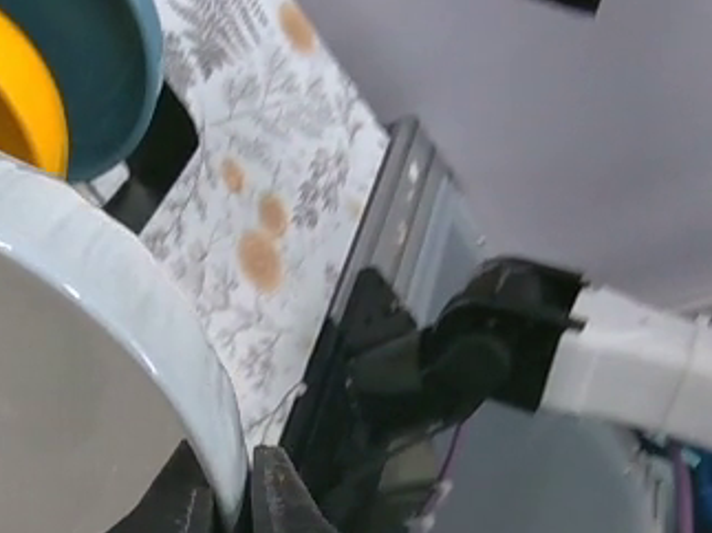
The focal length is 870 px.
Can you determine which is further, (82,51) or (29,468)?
(82,51)

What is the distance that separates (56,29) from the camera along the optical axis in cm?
32.3

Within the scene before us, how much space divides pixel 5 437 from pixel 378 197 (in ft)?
1.786

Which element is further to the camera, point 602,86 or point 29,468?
point 602,86

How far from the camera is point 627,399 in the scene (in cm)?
47.9

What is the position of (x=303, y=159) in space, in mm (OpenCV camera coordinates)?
(-38, -73, 611)

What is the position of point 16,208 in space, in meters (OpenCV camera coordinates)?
(-0.043, -0.007, 0.106)

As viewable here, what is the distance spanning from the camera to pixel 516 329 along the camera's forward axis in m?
0.482

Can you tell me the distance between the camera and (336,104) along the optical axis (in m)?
0.675

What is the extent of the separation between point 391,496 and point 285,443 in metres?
0.105

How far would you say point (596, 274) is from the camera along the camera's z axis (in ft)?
2.755

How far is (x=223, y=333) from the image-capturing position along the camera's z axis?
1.583ft

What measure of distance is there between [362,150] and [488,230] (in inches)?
7.65

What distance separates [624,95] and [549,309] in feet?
0.992

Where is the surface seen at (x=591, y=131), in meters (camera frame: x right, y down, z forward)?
(0.189, -0.108, 0.747)

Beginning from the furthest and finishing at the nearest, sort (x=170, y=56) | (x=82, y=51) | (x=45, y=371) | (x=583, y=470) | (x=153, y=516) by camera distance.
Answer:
(x=583, y=470), (x=170, y=56), (x=82, y=51), (x=45, y=371), (x=153, y=516)

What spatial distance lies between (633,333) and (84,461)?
379 mm

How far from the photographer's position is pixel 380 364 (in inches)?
21.32

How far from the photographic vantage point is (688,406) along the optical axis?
0.470m

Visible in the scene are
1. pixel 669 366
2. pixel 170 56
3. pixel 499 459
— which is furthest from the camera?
pixel 499 459

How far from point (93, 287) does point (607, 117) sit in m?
0.683

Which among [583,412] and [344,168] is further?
[344,168]

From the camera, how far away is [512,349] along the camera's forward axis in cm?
48.6
